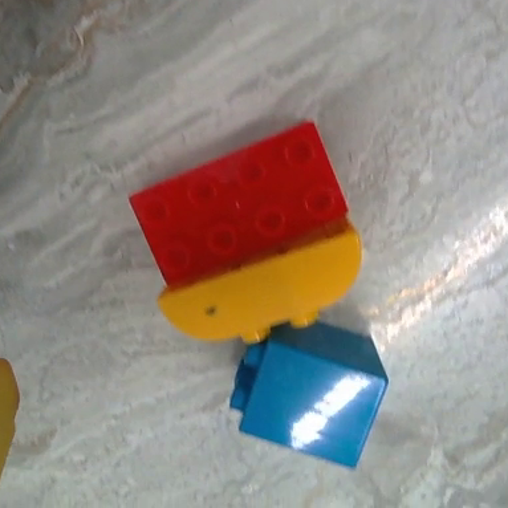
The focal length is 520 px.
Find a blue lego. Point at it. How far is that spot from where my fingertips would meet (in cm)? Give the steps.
Where the fingertips would meet: at (264, 386), depth ≈ 9.3 cm
Blue lego: at (311, 385), depth ≈ 15.7 cm
Ahead = object depth - fingertip depth = 15.7 - 9.3 = 6.4 cm
Right of the fingertips ≈ 1.5 cm
Down from the fingertips ≈ 2.4 cm
Straight-line distance = √(ahead² + right² + down²) = √(6.4² + 1.5² + 2.4²) = 7.0 cm
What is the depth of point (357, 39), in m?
0.174
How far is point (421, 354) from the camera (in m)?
0.186
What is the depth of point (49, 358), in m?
0.194
